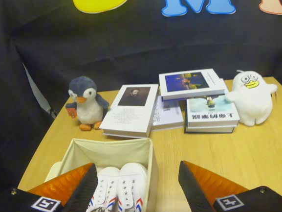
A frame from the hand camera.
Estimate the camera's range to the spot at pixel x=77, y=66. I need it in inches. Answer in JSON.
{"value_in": 34}

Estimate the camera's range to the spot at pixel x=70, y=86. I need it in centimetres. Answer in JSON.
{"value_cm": 53}

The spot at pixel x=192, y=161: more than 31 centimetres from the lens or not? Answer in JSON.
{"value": true}

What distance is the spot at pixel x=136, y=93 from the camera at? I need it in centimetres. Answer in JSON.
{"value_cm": 66}

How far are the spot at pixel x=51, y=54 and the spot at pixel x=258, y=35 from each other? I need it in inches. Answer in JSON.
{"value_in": 46}

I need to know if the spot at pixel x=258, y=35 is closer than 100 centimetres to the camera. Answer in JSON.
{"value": true}

